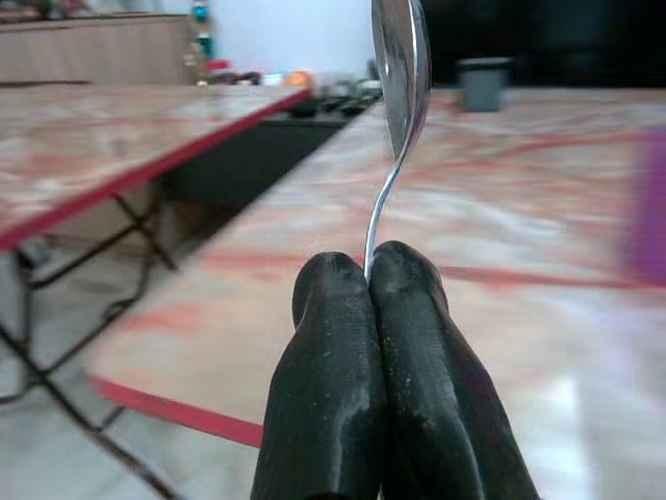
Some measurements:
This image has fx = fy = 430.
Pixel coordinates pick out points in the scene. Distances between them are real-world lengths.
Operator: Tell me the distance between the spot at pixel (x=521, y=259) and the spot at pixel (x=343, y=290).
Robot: 23.3 cm
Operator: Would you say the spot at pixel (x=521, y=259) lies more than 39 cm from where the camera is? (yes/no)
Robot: No
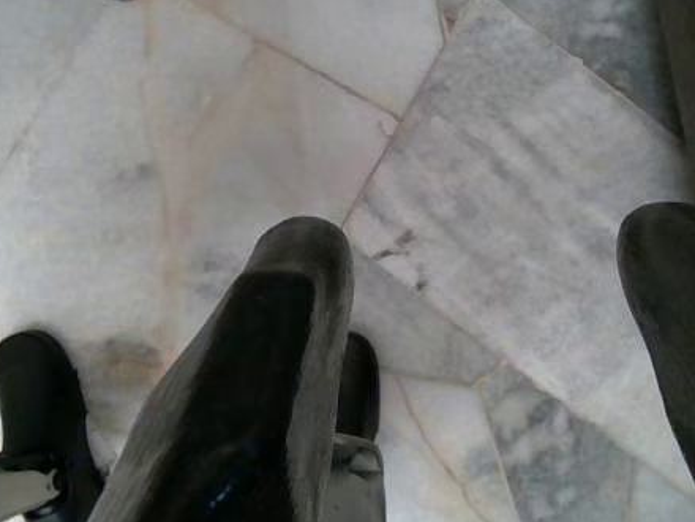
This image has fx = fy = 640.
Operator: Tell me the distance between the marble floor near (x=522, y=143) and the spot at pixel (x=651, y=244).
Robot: 56.9 cm
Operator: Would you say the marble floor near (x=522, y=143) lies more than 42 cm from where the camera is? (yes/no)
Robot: Yes
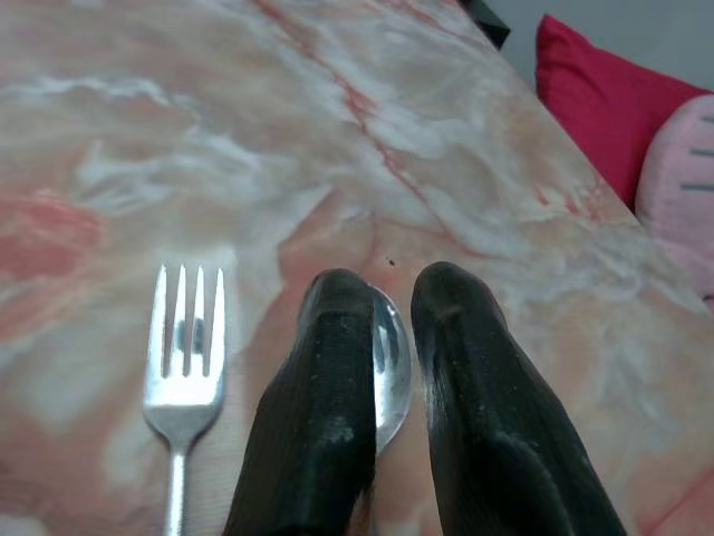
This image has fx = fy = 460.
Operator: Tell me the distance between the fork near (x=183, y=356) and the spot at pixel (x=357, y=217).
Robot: 10.9 cm
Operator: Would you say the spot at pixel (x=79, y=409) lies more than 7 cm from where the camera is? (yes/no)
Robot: Yes
